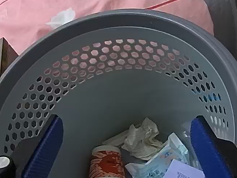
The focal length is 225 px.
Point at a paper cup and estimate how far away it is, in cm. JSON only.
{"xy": [107, 169], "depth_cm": 33.3}
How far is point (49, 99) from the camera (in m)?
0.287
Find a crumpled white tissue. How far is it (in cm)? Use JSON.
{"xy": [143, 138], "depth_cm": 36.7}
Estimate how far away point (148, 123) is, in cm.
38.1
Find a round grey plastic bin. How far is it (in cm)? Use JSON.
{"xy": [39, 72], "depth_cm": 26.4}
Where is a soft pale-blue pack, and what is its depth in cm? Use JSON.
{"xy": [156, 169], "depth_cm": 33.5}
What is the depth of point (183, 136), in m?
0.357
